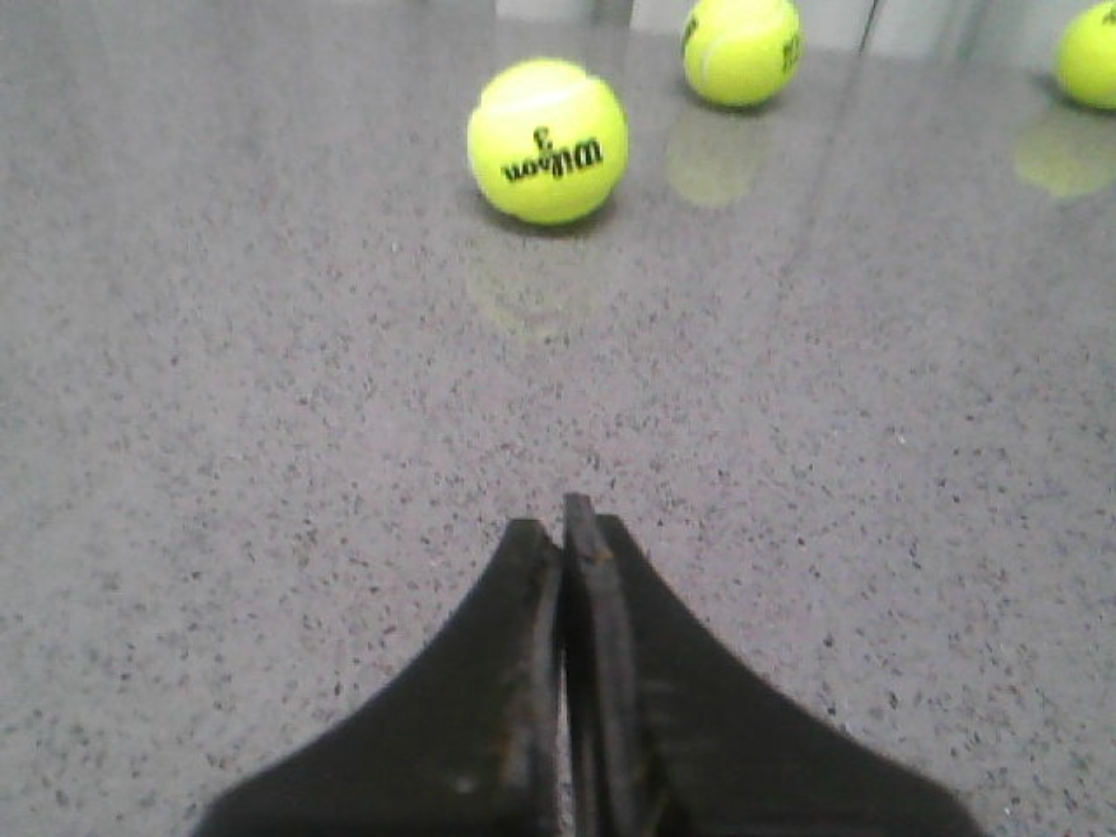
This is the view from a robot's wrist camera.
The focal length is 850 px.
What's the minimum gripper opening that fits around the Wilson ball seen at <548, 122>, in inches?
2.7in wide.
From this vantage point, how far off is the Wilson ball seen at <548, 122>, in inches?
I'd say 14.0in.
